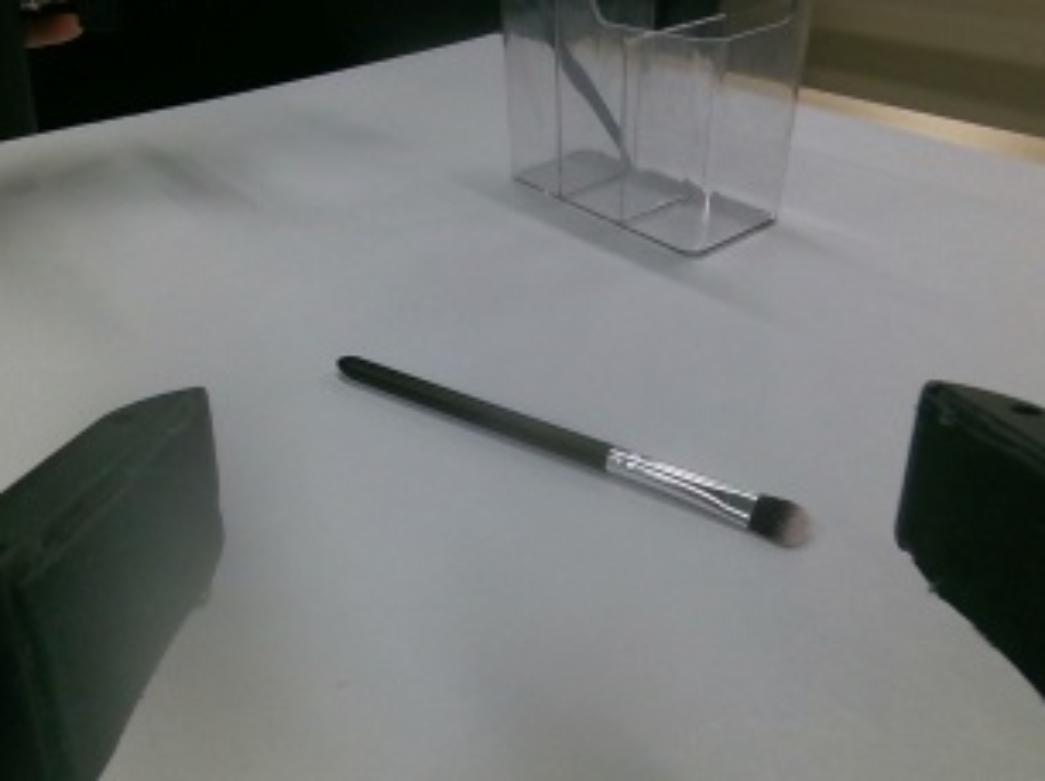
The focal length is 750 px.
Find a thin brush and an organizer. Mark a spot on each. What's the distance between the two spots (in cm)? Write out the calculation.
Thin brush: pixel (762, 515), depth ≈ 18.6 cm
Organizer: pixel (652, 49), depth ≈ 27.7 cm
Offset in the image plane ≈ 15.6 cm
Depth offset = 27.7 - 18.6 = 9.1 cm
Total distance = sqrt(offset in the image plane^2 + depth offset^2) = sqrt(15.6^2 + 9.1^2) = 18.1 cm
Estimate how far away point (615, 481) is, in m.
0.205
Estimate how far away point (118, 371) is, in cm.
26.7
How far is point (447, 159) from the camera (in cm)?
41.8
